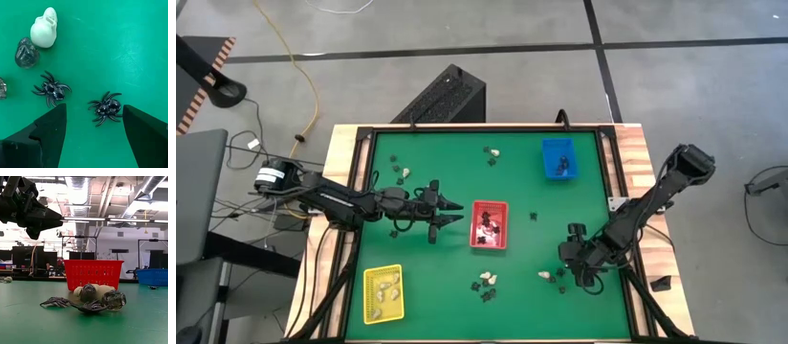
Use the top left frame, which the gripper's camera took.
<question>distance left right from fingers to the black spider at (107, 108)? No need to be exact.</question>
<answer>right: 1 cm</answer>
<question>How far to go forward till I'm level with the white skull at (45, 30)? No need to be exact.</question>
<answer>about 2 cm</answer>
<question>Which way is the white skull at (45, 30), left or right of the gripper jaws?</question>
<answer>left</answer>
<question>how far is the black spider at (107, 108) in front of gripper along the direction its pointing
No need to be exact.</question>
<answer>about 1 cm</answer>
